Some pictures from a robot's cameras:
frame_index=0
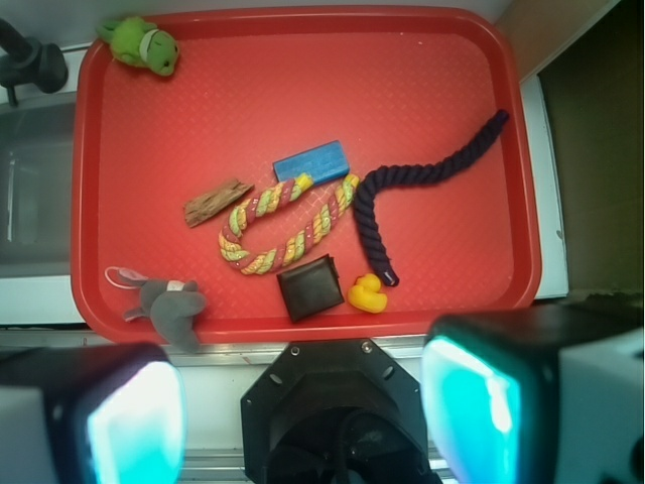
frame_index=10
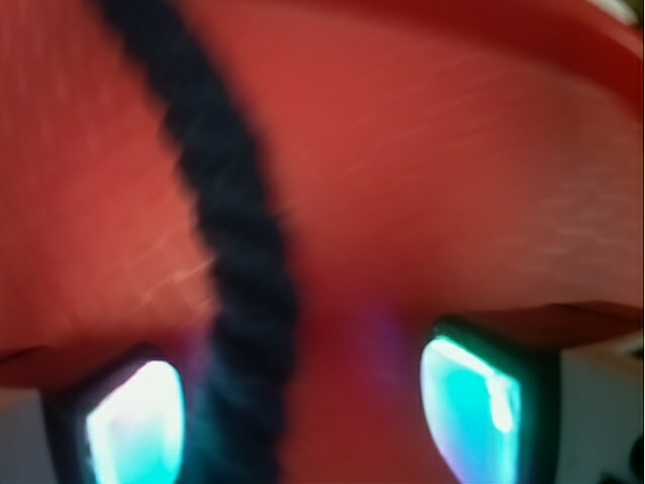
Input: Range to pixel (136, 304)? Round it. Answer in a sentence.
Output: Pixel (136, 304) appears at a camera distance of 10 centimetres.
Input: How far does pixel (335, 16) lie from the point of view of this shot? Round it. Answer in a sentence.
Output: Pixel (335, 16) lies at roughly 10 centimetres from the camera.
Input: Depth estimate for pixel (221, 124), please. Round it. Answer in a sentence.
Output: The distance between the lens and pixel (221, 124) is 10 centimetres.
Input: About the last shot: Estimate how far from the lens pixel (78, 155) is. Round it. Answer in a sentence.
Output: Pixel (78, 155) is at a depth of 10 centimetres.
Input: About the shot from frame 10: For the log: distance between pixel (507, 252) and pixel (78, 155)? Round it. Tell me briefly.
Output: Straight-line distance, pixel (507, 252) to pixel (78, 155): 13 centimetres.
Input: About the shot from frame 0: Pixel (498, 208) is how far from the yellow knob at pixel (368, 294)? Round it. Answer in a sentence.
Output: A string stretched from the yellow knob at pixel (368, 294) to pixel (498, 208) would measure 16 centimetres.
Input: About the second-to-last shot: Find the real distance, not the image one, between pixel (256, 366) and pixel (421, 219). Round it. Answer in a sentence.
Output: The 3D distance between pixel (256, 366) and pixel (421, 219) comes to 21 centimetres.
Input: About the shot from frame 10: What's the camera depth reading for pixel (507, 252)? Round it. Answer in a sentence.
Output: The camera is separated from pixel (507, 252) by 10 centimetres.
